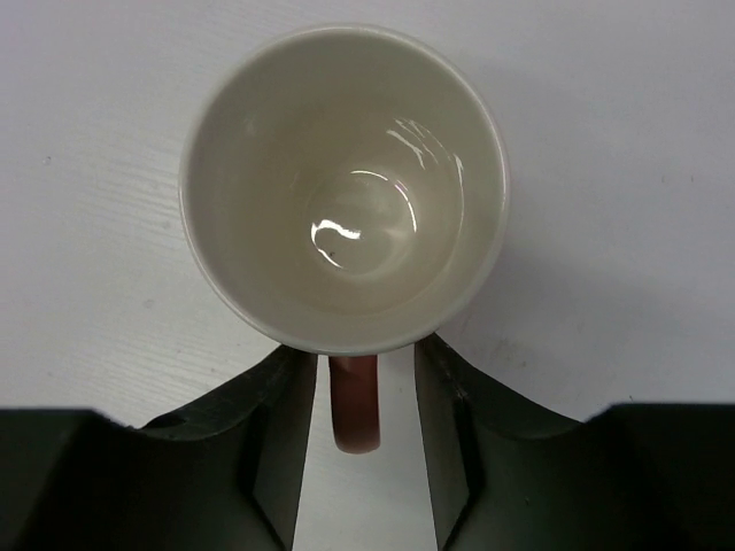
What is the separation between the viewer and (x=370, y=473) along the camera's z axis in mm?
216

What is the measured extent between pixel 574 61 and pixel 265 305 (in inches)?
7.44

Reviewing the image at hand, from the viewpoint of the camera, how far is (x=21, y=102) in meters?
0.22

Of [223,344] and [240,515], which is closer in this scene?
[240,515]

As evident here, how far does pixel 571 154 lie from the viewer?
0.21 metres

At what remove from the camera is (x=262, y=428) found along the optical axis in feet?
0.25

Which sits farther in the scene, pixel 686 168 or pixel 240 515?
pixel 686 168

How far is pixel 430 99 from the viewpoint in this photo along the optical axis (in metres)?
0.12

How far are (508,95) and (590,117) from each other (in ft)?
0.13

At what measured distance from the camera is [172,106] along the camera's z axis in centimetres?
21.5

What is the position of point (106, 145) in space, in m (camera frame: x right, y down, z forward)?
(-0.124, -0.062, 0.216)

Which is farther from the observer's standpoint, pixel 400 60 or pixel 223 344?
pixel 223 344

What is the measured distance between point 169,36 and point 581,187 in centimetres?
20.9

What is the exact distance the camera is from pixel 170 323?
216 millimetres

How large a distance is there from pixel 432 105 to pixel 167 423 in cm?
10.0

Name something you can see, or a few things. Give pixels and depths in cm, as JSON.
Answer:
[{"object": "handle", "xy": [362, 372], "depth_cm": 13.5}]

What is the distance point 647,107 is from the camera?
0.21 metres

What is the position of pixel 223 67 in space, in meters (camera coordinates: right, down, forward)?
(-0.067, -0.098, 0.214)
